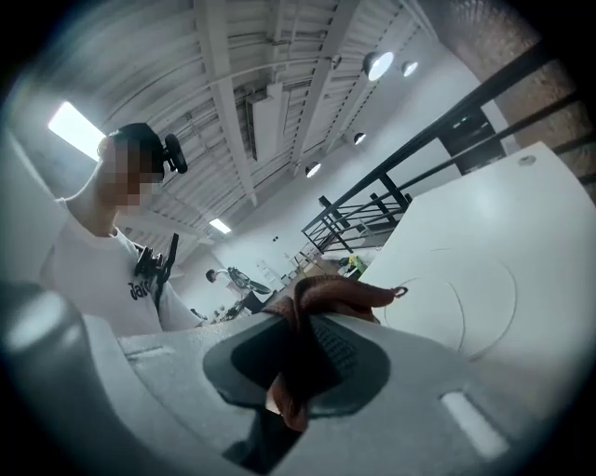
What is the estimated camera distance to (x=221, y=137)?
1.811 metres

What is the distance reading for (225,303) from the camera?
164.69 inches

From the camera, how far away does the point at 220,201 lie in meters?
3.377

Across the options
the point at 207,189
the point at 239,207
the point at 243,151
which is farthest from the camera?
the point at 239,207

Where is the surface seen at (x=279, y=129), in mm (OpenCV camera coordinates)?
(-371, -2067, 2225)

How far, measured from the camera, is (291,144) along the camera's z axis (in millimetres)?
3612

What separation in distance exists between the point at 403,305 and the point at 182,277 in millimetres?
5831

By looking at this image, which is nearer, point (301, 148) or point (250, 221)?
point (301, 148)

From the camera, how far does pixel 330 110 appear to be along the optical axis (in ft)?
10.233

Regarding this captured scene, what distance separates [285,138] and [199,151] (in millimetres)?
2200

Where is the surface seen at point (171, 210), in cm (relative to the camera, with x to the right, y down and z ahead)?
(-249.4, -57.3, 215.9)

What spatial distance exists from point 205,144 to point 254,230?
10.569ft

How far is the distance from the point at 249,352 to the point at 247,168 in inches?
126.87

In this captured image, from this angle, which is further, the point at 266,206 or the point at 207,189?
the point at 266,206

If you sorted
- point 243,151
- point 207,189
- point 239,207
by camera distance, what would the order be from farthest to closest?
point 239,207
point 207,189
point 243,151

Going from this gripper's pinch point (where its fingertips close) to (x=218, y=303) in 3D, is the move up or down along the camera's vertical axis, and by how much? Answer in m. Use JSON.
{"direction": "down", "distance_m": 2.098}

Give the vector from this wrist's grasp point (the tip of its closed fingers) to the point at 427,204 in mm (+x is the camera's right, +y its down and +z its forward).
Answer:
(518, -192, 331)

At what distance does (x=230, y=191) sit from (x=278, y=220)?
1949 millimetres

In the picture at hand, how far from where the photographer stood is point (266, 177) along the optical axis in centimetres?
422.0

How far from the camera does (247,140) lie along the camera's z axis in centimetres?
229.4

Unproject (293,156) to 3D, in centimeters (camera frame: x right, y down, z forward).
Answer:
(-18.8, -268.3, 413.6)

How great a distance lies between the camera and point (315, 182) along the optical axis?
510.4cm

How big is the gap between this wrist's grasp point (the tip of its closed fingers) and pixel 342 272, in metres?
2.306

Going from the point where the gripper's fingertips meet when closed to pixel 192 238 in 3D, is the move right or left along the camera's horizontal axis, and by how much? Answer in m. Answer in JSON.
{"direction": "left", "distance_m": 2.562}

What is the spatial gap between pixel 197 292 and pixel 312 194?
537.6cm

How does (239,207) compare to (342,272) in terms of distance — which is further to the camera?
(239,207)

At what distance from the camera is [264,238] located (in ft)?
15.605
